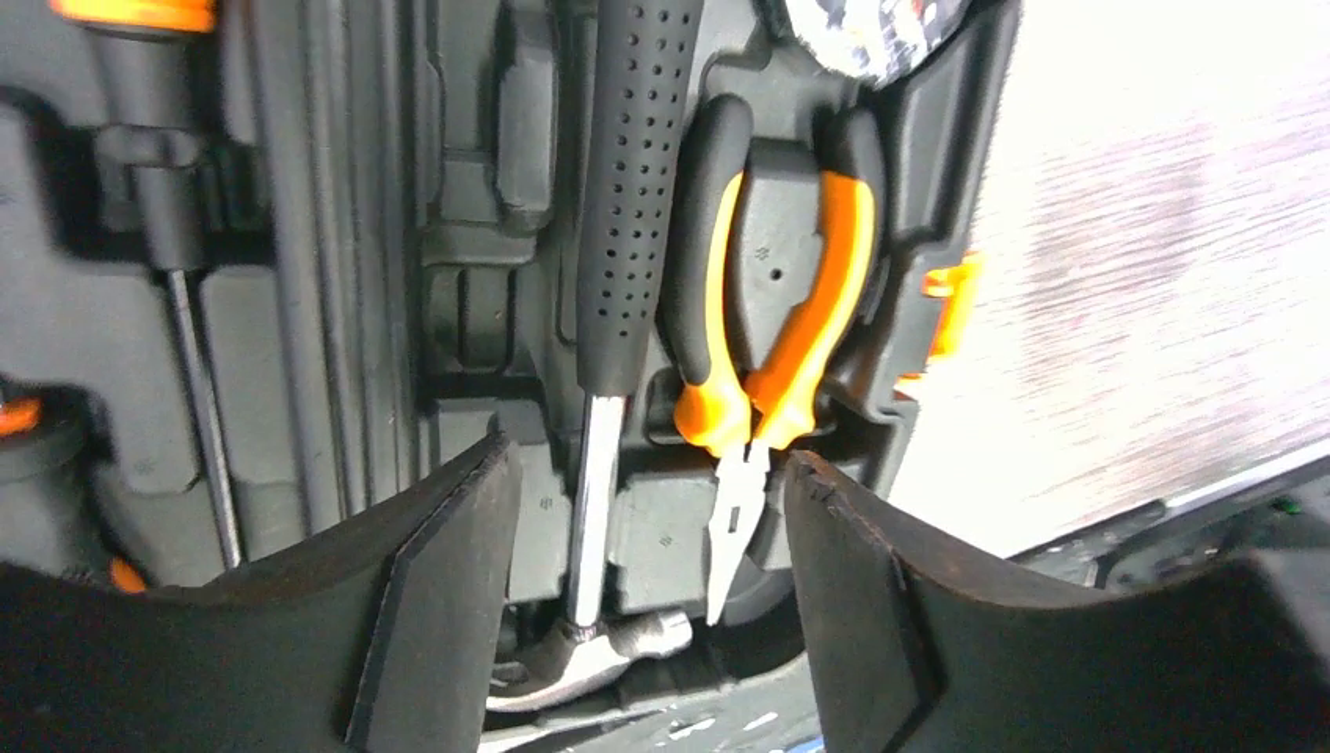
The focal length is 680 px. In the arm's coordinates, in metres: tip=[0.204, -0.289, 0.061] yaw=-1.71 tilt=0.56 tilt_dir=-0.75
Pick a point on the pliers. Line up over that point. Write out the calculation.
Pliers: at (712, 411)
Where the gripper would land: (621, 417)
Offset right in the image ~ 0.027 m
Offset up in the image ~ -0.005 m
Image right, in the arm's axes = (cos(yaw), sin(yaw)) = (cos(-1.71), sin(-1.71)) = (-0.139, -0.990)
Image up, in the arm's axes = (-sin(yaw), cos(yaw)) = (0.990, -0.139)
Move = offset right * image right + offset up * image up = 0.027 * (-0.139, -0.990) + (-0.005) * (0.990, -0.139) = (-0.009, -0.026) m
New position = tip + move = (0.204, -0.289) + (-0.009, -0.026) = (0.195, -0.315) m
Length of the move = sqrt((-0.009)**2 + (-0.026)**2) = 0.028 m
Lined up to begin with (within 0.02 m)? 0.028 >= 0.02, so no
